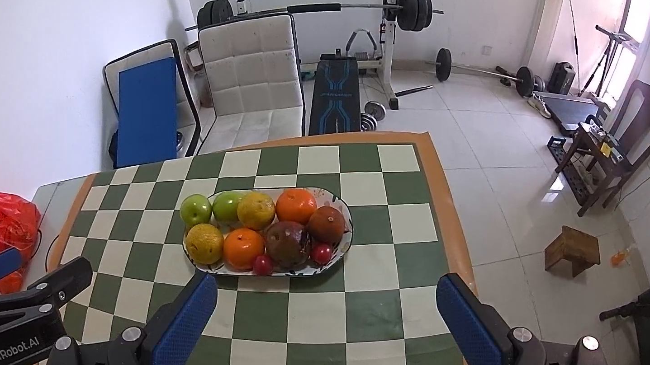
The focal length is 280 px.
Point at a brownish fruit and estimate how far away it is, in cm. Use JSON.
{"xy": [326, 227], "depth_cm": 37.8}
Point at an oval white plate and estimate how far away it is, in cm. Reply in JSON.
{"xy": [323, 198], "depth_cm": 45.2}
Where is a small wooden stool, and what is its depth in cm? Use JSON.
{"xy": [559, 249], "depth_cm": 95.3}
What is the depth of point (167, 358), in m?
0.066
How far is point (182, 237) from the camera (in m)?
0.441
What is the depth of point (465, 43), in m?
1.921
